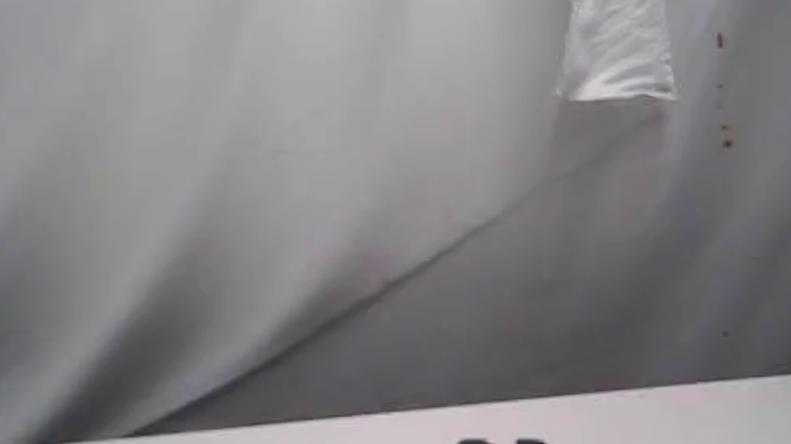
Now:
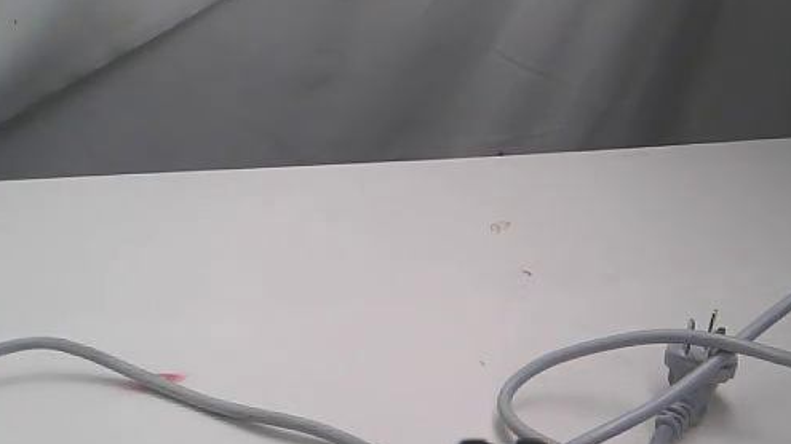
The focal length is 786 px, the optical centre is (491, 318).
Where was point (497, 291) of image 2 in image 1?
out of view
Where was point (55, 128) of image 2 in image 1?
[338, 342]
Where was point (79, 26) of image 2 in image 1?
[358, 264]
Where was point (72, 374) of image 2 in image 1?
out of view
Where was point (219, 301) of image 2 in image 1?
out of view
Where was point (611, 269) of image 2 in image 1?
out of view
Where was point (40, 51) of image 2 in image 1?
[329, 285]
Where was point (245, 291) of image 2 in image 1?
out of view
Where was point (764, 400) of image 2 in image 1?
out of view
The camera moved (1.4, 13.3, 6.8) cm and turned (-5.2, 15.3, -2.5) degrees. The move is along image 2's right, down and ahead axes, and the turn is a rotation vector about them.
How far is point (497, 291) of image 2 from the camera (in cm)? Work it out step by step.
Match in image 1: out of view, so can't triangulate
Estimated depth ~ 49.3 cm
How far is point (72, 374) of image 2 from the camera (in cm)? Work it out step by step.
Match in image 1: out of view, so can't triangulate
Estimated depth ~ 43.3 cm
